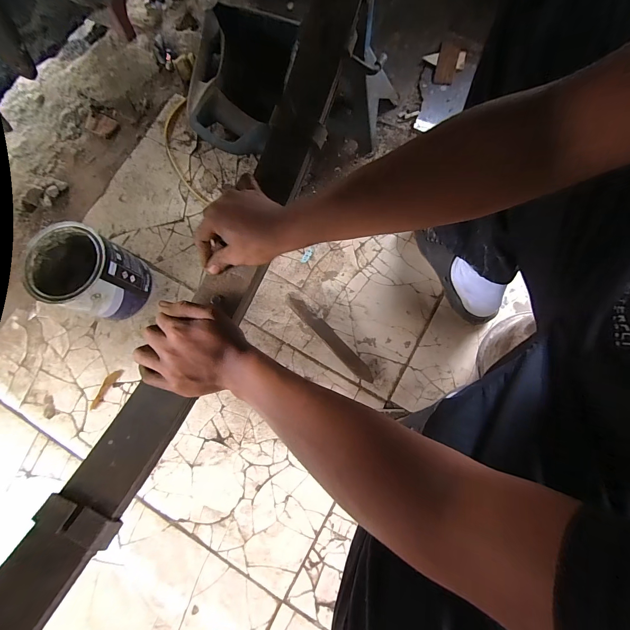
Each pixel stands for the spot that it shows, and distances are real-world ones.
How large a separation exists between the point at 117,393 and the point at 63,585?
401 millimetres

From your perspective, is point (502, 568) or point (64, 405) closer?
point (502, 568)

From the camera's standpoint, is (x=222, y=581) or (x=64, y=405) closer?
(x=222, y=581)

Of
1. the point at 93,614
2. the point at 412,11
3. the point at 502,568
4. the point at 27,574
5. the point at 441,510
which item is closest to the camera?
the point at 502,568

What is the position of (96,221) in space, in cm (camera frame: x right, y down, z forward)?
(-48.9, -20.9, 68.5)

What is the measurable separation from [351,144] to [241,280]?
0.511 meters

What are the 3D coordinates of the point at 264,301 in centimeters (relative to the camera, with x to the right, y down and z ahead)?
(-11.0, -2.9, 66.5)

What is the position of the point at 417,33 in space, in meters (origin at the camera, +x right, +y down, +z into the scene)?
(0.261, -0.718, 0.781)

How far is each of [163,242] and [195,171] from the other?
184mm

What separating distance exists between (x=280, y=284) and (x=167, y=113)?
0.503 meters

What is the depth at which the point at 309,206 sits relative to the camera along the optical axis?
12.66 inches

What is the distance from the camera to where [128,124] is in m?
0.724

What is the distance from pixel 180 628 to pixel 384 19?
1404mm

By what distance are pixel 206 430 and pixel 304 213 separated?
487 mm

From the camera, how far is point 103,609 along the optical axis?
53.4cm

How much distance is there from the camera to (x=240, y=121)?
2.179 ft

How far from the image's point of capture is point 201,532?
1.864 ft

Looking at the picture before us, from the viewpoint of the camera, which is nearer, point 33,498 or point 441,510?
point 441,510

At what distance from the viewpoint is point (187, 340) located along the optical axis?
33.6 cm

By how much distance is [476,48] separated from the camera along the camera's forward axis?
2.473 ft

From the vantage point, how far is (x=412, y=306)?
640 mm

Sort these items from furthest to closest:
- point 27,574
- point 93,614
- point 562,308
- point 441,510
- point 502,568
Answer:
point 93,614
point 562,308
point 27,574
point 441,510
point 502,568

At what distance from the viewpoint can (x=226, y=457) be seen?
1.964 feet
